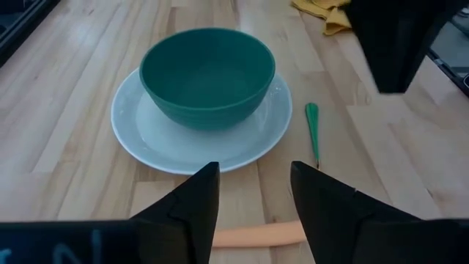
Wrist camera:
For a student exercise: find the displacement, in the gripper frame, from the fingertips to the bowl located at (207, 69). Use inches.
Estimate: 2.0 in left, 1.1 in up and 9.6 in forward.

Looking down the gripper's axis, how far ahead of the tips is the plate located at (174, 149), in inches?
Around 6.3 in to go.

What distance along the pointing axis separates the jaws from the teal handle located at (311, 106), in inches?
Something like 9.1 in.

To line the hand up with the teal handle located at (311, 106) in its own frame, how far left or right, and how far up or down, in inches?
The in-plane displacement from the gripper axis to the teal handle located at (311, 106) amounts to 3.8 in right and 0.8 in down.

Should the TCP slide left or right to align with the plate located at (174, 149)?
For the plate located at (174, 149), it's left.

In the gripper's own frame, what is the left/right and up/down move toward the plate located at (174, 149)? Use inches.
To center the plate located at (174, 149) on the tool axis, the gripper moves 3.3 in left and 2.2 in down.

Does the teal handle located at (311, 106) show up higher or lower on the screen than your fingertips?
In the frame, the teal handle located at (311, 106) appears higher than the fingertips.

